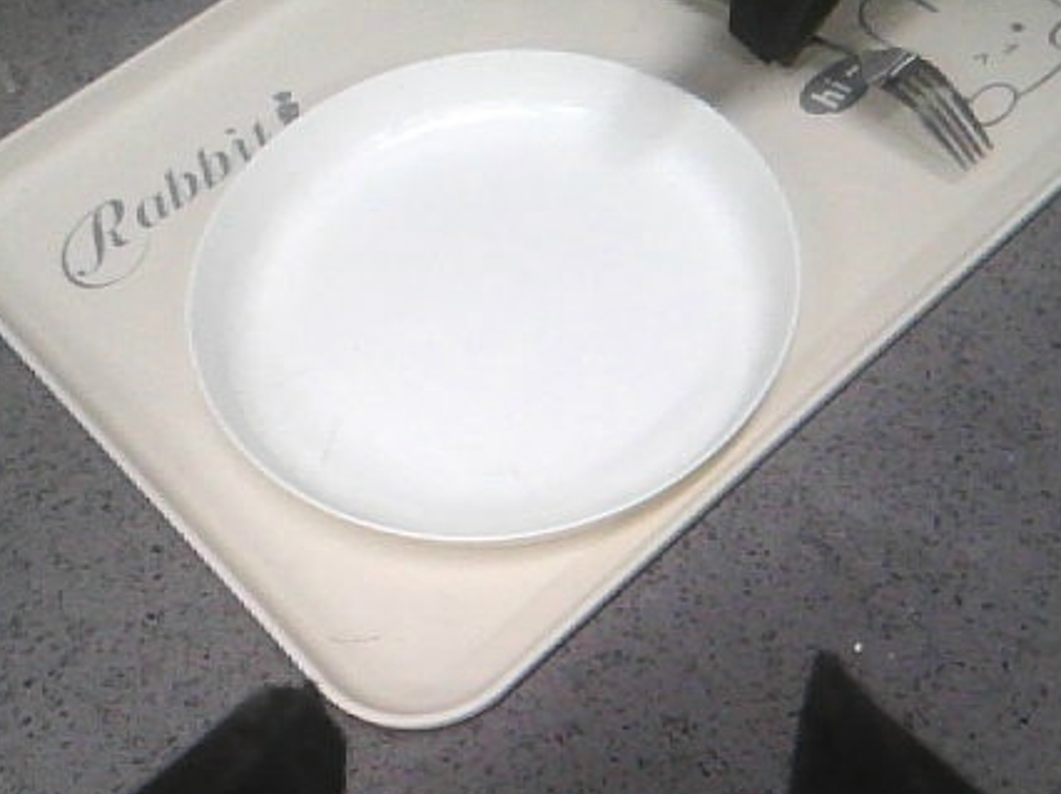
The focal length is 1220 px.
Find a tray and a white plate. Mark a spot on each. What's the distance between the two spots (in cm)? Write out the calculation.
Tray: pixel (68, 232), depth ≈ 41.2 cm
White plate: pixel (494, 294), depth ≈ 38.3 cm
Offset across the image ≈ 14.6 cm
Depth offset = 41.2 − 38.3 = 2.9 cm
Distance = √(offset across the image² + depth offset²) = √(14.6² + 2.9²) = 14.9 cm
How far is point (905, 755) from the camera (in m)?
0.100
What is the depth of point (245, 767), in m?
0.097
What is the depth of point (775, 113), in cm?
41.7
